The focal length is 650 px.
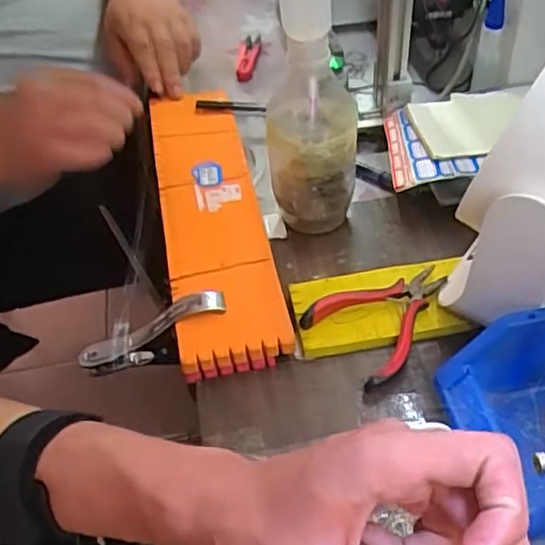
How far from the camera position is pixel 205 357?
47.0 centimetres

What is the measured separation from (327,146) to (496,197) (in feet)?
0.600

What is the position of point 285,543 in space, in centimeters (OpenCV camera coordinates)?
(0.4, 9.1, 21.6)

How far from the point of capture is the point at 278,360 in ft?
1.579

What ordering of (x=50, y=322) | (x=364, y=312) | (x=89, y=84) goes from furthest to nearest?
(x=50, y=322) → (x=89, y=84) → (x=364, y=312)

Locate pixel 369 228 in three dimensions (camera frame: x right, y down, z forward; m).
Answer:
(0.091, -0.041, 0.603)

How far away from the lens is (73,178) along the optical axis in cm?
75.8

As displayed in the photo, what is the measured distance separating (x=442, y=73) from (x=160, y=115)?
316 mm

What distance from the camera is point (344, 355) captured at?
1.594 feet

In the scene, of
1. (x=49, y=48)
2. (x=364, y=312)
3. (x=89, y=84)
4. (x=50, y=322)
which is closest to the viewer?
(x=364, y=312)

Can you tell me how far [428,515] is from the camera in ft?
0.776

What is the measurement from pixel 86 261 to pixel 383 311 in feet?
1.708

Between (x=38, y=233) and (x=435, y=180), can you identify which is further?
(x=38, y=233)

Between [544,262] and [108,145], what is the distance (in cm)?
33.5

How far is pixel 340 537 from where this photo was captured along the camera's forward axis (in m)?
0.215

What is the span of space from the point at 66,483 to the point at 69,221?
0.608m

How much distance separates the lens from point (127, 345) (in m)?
0.517

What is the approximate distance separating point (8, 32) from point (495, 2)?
587mm

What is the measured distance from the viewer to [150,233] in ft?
2.634

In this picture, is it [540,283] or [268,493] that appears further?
[540,283]

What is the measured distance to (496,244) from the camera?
40.5 centimetres

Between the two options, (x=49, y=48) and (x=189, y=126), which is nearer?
(x=189, y=126)

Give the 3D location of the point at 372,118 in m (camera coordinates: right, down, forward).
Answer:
(0.107, -0.164, 0.699)
